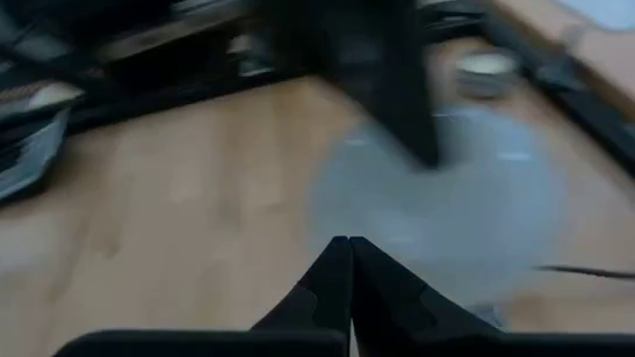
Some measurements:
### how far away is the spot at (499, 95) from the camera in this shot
Approx. 0.425 m.

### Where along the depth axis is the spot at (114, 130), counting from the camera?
Approx. 0.521 m.

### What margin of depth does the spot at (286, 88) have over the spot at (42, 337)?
Approx. 0.201 m.

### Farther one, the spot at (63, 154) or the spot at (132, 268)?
The spot at (63, 154).

